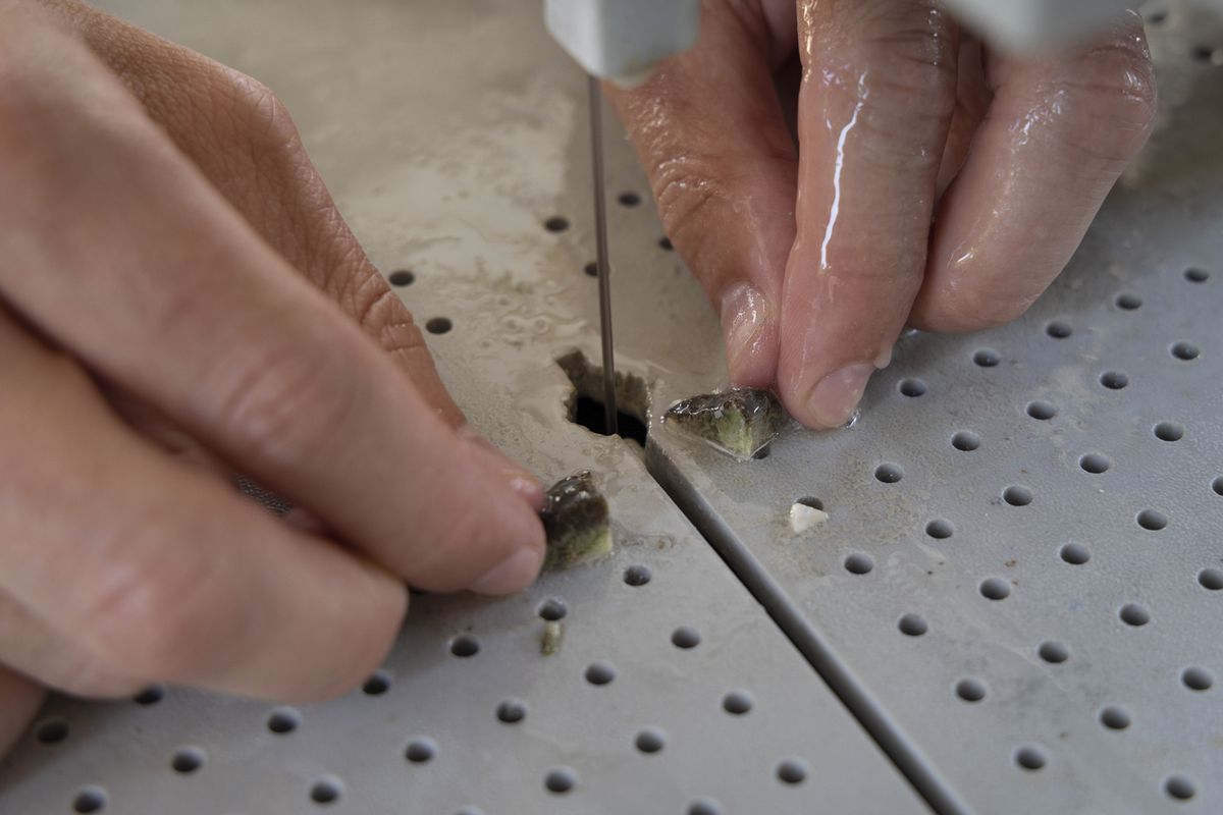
**Question:** Which one's nearer, the spot at (401,140) or the green coral piece at (732,419)?
Options: the spot at (401,140) | the green coral piece at (732,419)
**Answer:** the green coral piece at (732,419)

**Question:** Measure the straight-line distance from the thin metal blade at (603,257) to the spot at (906,487).
Options: 3cm | 5cm
**Answer:** 5cm

**Question:** Could you estimate how far the thin metal blade at (603,257) is from the camera?
Options: 25cm | 53cm | 114cm
**Answer:** 25cm

